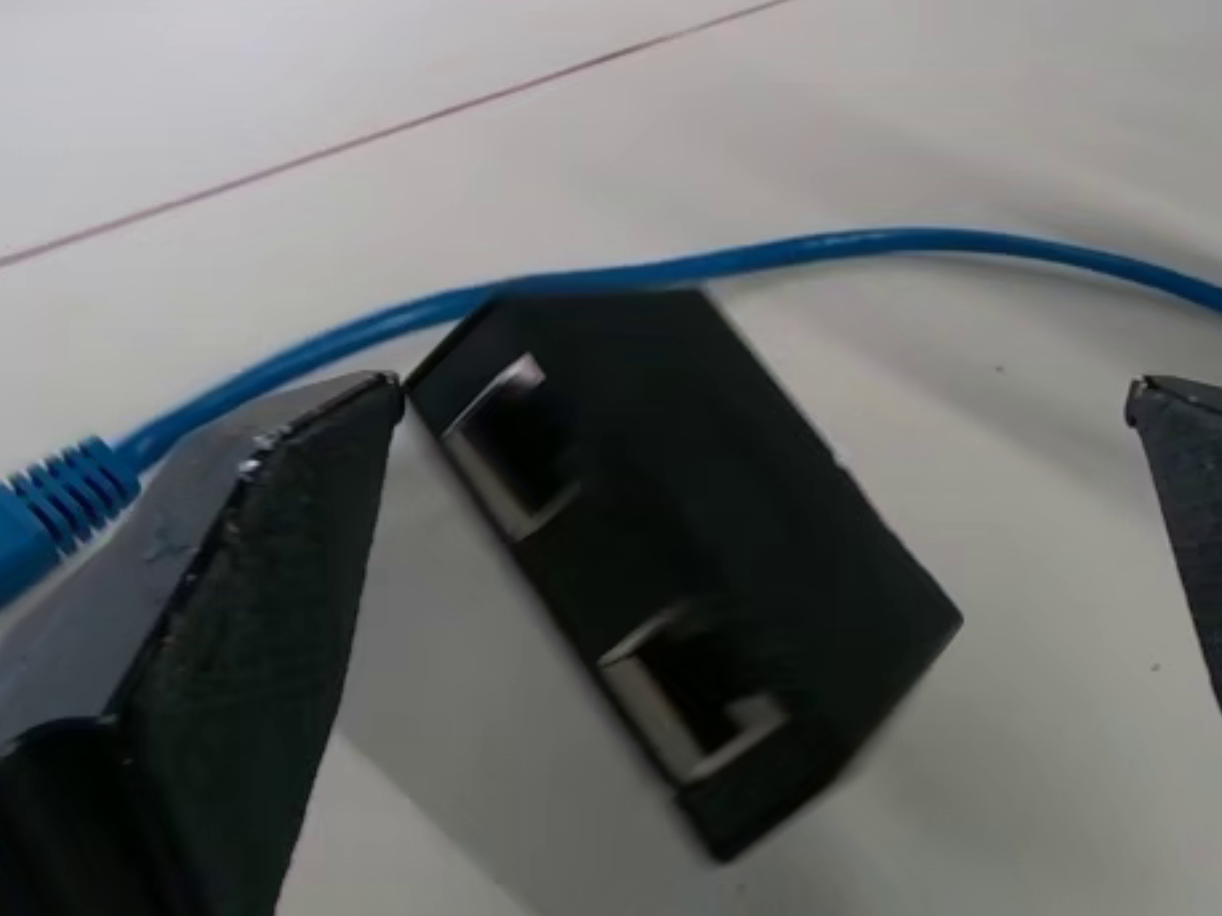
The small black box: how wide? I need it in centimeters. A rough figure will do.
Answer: Approx. 3 centimetres
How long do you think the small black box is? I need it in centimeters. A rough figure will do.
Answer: Approx. 6 centimetres
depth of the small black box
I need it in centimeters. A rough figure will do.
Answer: Approx. 10 centimetres
